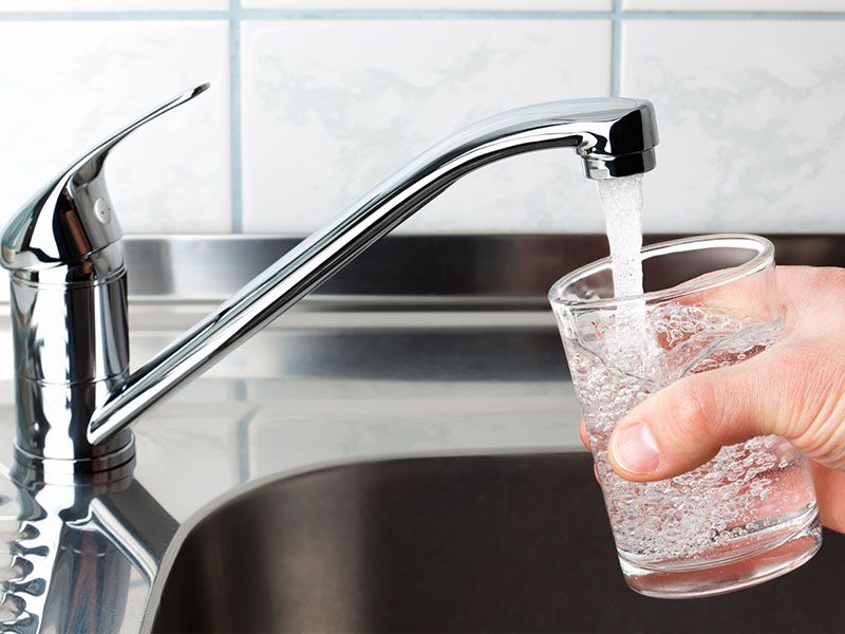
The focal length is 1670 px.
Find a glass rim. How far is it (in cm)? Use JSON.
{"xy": [677, 288], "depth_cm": 46.3}
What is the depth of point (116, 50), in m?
0.739
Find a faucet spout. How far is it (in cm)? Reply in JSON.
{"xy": [375, 217], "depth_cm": 51.2}
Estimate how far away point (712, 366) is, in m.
0.491
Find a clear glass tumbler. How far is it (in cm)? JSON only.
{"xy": [657, 352], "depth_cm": 47.9}
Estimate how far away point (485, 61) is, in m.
0.749
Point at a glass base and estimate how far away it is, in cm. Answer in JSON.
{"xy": [727, 567], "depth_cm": 49.8}
